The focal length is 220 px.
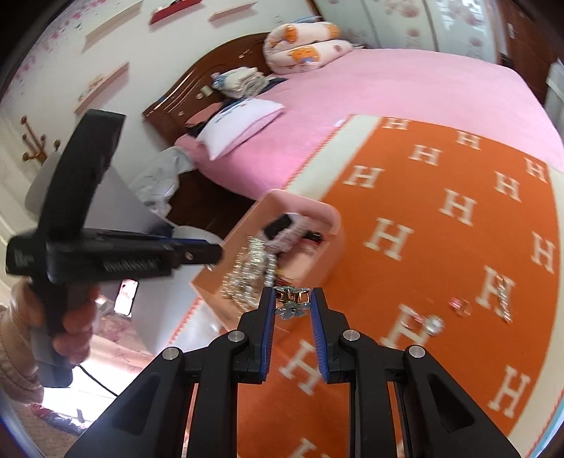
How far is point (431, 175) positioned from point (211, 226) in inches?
55.29

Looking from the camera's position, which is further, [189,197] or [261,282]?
[189,197]

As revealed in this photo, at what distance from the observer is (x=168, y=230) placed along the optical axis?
0.791 m

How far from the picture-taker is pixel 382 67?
87.0 centimetres

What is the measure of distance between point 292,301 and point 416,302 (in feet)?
0.469

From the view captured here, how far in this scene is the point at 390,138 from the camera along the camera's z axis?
326mm

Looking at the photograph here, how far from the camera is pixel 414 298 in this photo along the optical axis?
7.45 inches

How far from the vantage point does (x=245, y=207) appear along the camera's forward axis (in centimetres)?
143.8

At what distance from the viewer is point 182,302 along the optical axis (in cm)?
59.1

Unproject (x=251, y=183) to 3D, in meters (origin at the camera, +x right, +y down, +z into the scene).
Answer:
(-0.163, -0.242, 0.842)

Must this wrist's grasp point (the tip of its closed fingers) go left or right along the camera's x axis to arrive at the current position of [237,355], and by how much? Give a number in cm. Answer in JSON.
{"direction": "left", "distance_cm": 2.1}

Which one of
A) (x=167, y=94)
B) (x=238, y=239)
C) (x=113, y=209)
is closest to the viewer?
(x=238, y=239)

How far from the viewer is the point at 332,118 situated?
26.86 inches

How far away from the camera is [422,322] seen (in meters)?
0.173

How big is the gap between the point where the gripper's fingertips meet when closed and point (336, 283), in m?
0.116

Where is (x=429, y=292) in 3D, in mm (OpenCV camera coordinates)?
(140, 51, 185)

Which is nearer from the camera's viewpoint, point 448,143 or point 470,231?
point 470,231

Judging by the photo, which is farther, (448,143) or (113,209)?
(113,209)

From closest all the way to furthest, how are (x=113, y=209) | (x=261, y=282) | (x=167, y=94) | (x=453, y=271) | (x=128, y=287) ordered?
(x=453, y=271) < (x=261, y=282) < (x=113, y=209) < (x=128, y=287) < (x=167, y=94)

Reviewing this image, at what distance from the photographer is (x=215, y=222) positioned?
1.440 meters

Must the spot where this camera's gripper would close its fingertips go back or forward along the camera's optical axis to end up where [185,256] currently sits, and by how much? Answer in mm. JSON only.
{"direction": "forward", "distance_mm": 24}

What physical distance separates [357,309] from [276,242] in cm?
11.7

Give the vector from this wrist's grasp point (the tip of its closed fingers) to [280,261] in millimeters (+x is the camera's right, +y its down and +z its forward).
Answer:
(-16, -12, 146)

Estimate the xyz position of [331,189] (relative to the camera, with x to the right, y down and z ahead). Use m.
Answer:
(0.059, -0.079, 0.313)

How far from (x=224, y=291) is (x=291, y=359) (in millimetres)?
136

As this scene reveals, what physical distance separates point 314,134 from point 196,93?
1198mm

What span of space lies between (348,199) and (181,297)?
57.7 cm
